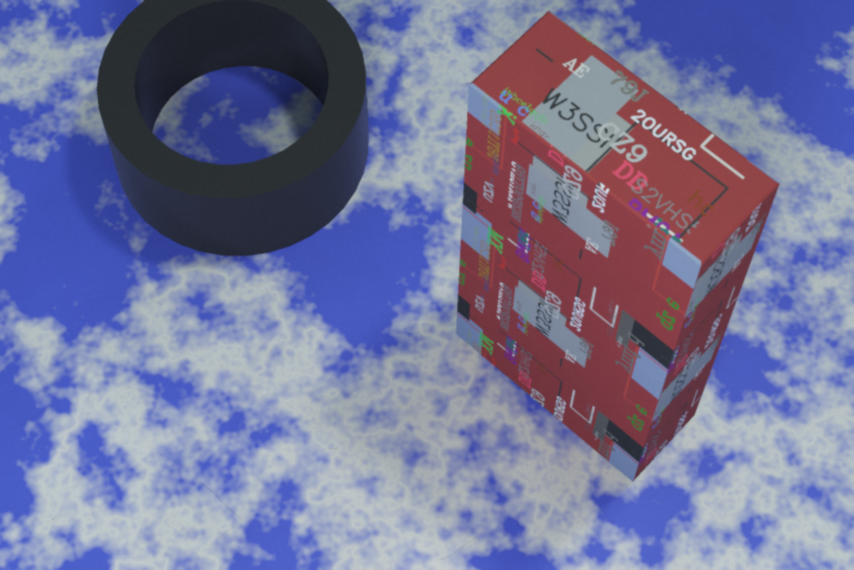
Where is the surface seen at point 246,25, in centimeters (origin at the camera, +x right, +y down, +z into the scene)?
(-7.4, -10.6, 74.4)

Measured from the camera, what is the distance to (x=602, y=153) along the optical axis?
1.778 feet

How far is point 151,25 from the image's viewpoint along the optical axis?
28.44 inches

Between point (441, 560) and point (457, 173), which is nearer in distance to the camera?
point (441, 560)

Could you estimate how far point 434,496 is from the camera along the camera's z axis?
68.6cm

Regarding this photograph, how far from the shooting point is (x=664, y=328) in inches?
22.58

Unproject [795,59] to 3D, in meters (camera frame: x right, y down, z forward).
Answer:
(0.157, -0.096, 0.775)

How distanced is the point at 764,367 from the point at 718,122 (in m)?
0.11

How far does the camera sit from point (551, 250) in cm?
59.5

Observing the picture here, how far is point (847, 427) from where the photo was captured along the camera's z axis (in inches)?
27.57

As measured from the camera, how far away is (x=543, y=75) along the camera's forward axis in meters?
0.55

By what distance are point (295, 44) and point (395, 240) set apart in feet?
0.30

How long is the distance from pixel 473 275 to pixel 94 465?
16.4cm

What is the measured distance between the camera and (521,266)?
62.2cm

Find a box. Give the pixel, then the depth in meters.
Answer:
[600,241], 0.564 meters

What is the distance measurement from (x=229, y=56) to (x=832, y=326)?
0.27m

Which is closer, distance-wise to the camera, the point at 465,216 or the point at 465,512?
the point at 465,216

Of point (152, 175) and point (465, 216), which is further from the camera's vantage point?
point (152, 175)
